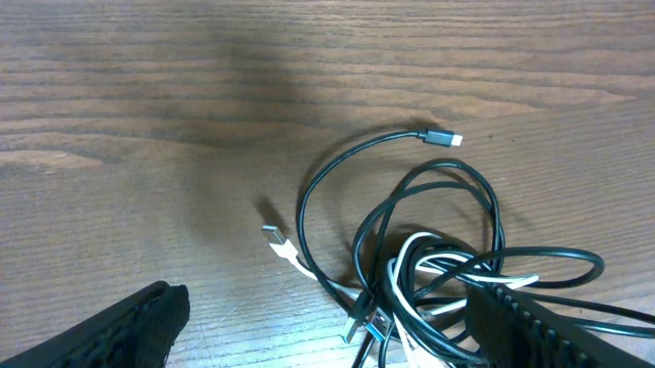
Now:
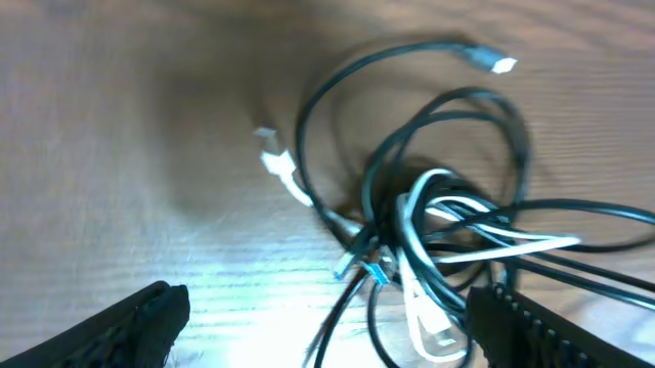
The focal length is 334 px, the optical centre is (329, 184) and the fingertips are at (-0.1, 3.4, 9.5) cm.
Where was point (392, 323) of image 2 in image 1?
out of view
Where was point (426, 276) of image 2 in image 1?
[417, 329]
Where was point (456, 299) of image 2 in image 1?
[452, 348]
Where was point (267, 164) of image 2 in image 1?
[276, 251]
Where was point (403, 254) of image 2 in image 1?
[394, 312]
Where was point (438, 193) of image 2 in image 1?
[422, 254]
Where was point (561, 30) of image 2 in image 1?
[503, 101]
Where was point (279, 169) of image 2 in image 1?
[286, 254]
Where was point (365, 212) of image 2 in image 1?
[361, 279]
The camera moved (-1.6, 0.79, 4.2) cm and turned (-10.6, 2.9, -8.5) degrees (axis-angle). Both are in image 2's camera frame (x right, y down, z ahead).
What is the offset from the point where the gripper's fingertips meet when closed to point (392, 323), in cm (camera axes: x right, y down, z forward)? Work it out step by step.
Same point in image 1: out of view, so can't triangulate
Estimated depth ≈ 21.4 cm
Right of the camera = (x - centre x) * depth / focal length = (392 - 329) * 21.4 / 334 = 4.0 cm
Down from the camera = (y - centre y) * depth / focal length = (323 - 184) * 21.4 / 334 = 8.9 cm
From the fingertips = (right, down, depth) - fingertips = (4.0, 8.9, 21.4) - (-0.1, 3.4, 9.5) = (4.1, 5.5, 11.9) cm
Between the fingers? no
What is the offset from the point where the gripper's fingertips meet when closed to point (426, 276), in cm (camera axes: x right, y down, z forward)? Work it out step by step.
Same point in image 1: (417, 329)
Lens distortion: small
With the camera's turn undone = (417, 329) rotated by (10.6, -2.9, 8.5) degrees = (378, 269)
Shift in x = 378 - 426 = -48 px
Pixels from centre = 378 - 329 = 49 px
Depth = (focal length * move right - pixels from centre * move ahead) / shift = (334 * (-1.6) - 49 * 4.2) / (-48) = (-534.4 - 205.8) / (-48) = -740.2 / (-48) = 15.4 cm
Right of the camera = (x - centre x) * depth / focal length = (426 - 329) * 15.4 / 334 = 4.5 cm
Down from the camera = (y - centre y) * depth / focal length = (276 - 184) * 15.4 / 334 = 4.2 cm
From the fingertips = (right, down, depth) - fingertips = (4.5, 4.2, 15.4) - (-0.1, 3.4, 9.5) = (4.6, 0.8, 5.9) cm
Between the fingers? no
